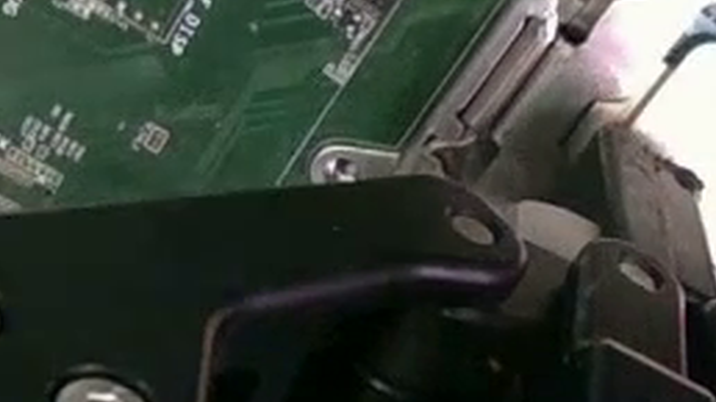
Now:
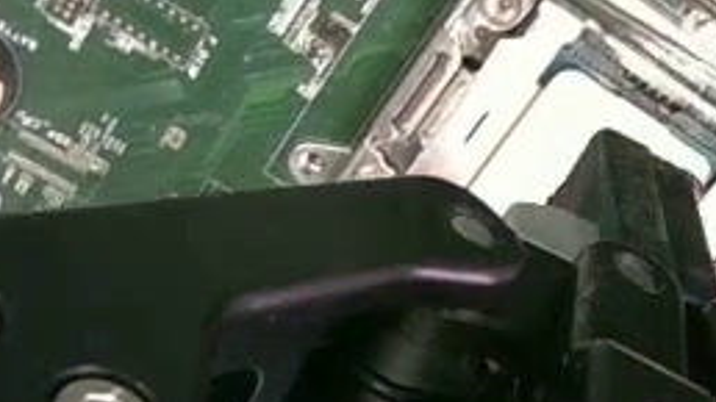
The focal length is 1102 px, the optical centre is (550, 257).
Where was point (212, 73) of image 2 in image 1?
[205, 48]
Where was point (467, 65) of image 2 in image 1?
[566, 35]
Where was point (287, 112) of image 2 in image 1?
[309, 102]
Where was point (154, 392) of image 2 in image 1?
on the gripper
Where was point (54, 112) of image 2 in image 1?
out of view
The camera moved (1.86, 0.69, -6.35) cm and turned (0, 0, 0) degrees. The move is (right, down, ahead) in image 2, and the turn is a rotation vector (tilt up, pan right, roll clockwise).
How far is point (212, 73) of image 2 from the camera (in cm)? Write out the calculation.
Same point in image 1: (205, 48)
Lens distortion: small
With the camera's turn undone = (205, 48) rotated by (0, 0, 0) degrees = (205, 48)
Disparity in y = 48 - 73 = -25 px
Pixels from centre = 48 - 257 = -209 px
Depth = (focal length * move down - pixels from centre * move ahead) / disparity = (1102 * 0.69 - (-209) * (-6.35)) / (-25) = (760.38 - 1327.15) / (-25) = -566.77 / (-25) = 22.7 cm
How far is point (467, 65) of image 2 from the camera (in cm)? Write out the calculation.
Same point in image 1: (566, 35)
Lens distortion: small
With the camera's turn undone = (566, 35) rotated by (0, 0, 0) degrees = (566, 35)
Disparity in x = 566 - 467 = 99 px
Pixels from centre = 566 - 550 = 16 px
Depth = (focal length * move right - pixels from centre * move ahead) / disparity = (1102 * 1.86 - 16 * (-6.35)) / 99 = (2049.72 - (-101.6)) / 99 = 2151.32 / 99 = 21.7 cm
